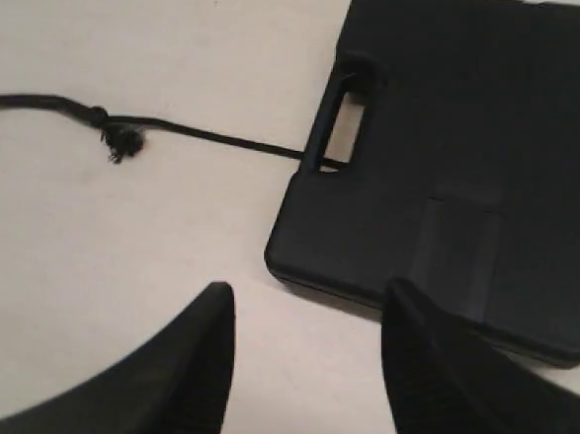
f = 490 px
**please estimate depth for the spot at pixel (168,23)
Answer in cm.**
about 53.5 cm

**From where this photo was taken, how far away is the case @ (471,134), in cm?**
about 34.9 cm

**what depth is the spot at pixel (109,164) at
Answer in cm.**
about 46.7 cm

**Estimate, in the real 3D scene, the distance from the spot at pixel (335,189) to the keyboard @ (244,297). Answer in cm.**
not in frame

